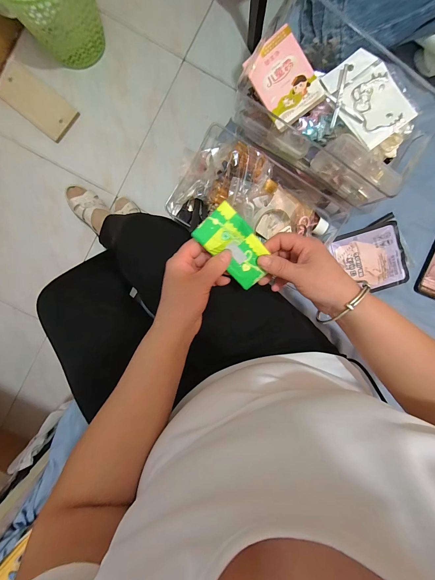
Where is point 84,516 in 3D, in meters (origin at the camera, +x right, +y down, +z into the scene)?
(-0.116, 0.199, 0.228)

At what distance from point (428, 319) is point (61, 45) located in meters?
1.193

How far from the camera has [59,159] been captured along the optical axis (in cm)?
88.3

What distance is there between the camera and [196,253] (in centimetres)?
31.6

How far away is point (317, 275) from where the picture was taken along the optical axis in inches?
11.32

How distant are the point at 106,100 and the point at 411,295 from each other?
1.045m

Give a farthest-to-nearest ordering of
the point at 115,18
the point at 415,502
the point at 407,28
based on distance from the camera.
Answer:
the point at 115,18
the point at 407,28
the point at 415,502

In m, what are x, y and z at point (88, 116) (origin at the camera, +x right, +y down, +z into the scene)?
(-0.433, -0.583, 0.875)

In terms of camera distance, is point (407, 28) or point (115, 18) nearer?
point (407, 28)

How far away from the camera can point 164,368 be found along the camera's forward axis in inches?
11.12

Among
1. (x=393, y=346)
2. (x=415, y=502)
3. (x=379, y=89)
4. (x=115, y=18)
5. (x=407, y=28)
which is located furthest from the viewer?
(x=115, y=18)

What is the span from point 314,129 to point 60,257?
87.2cm

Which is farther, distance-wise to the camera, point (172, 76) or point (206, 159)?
point (172, 76)

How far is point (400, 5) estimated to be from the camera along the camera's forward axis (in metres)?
0.414

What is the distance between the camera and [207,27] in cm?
87.8

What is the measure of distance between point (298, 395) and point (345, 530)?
0.105 meters

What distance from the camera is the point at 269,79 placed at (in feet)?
1.115

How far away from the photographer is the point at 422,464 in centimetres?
13.8

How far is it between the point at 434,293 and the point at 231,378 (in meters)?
0.468

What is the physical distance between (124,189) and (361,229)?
0.748 metres

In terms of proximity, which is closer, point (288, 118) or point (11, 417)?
point (288, 118)

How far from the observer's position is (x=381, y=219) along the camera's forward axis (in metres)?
0.492

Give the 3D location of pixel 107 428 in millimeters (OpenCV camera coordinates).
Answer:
(-111, 140, 264)
